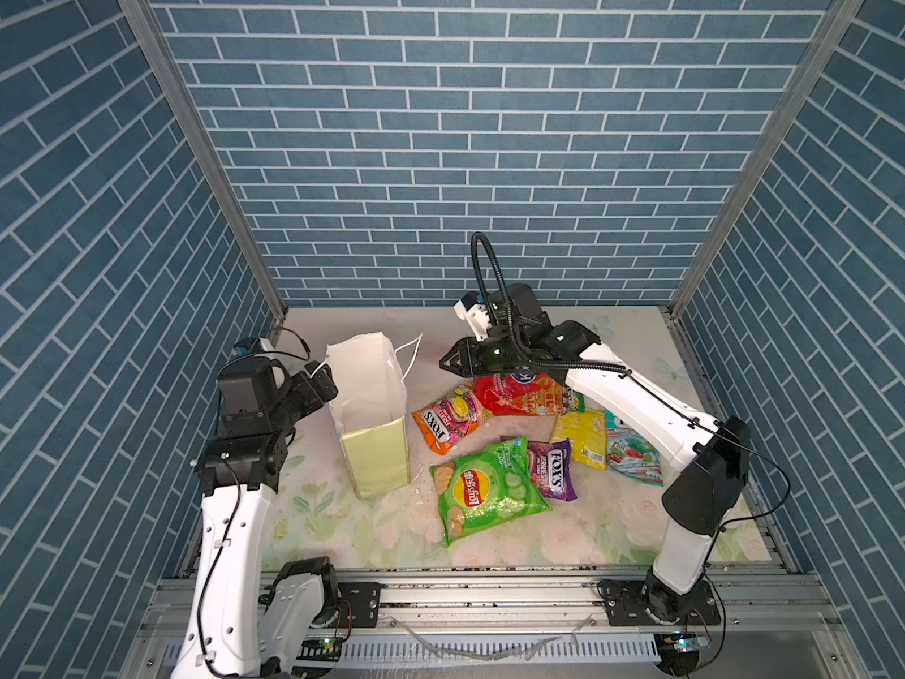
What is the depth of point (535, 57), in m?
0.769
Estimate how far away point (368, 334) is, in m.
0.825
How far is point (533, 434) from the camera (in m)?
0.975
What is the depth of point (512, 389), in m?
0.975
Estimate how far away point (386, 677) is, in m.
0.688
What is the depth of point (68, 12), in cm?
61.3
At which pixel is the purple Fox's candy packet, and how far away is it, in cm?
(549, 462), 88.4 cm
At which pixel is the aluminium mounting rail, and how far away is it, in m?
(459, 607), 0.766 m
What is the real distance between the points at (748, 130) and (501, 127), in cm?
52.8
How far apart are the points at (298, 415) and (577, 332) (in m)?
0.426
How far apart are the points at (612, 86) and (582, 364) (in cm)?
60.7
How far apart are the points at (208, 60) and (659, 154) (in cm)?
92.6
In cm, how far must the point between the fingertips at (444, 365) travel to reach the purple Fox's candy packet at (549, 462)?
32.1
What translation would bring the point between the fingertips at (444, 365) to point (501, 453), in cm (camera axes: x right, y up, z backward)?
11.6, -18.7, -8.7
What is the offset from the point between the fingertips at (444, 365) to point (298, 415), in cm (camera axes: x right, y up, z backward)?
-21.1, -6.8, 15.1
